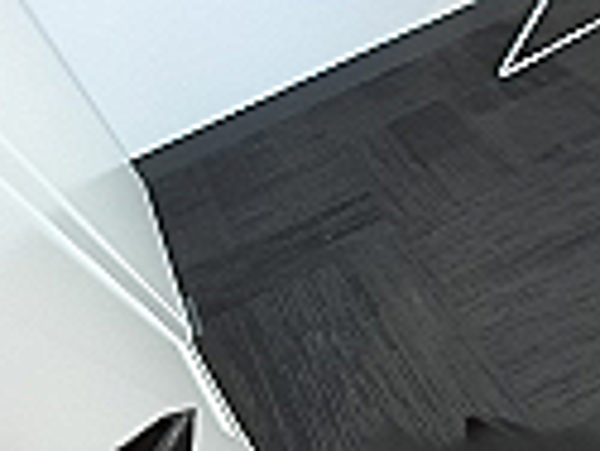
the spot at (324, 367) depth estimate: 0.88 meters
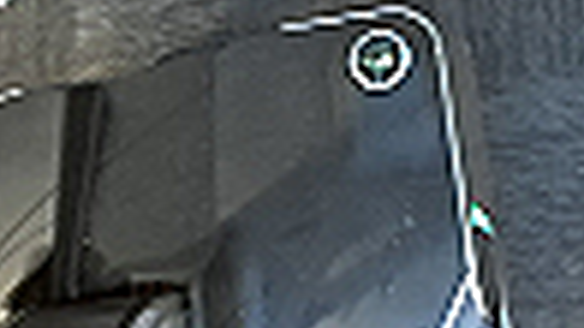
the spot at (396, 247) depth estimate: 0.43 meters
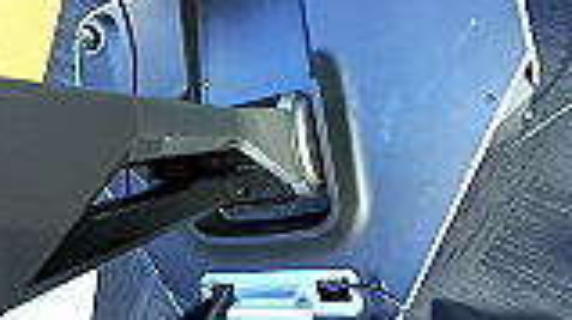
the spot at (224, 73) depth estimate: 0.47 meters
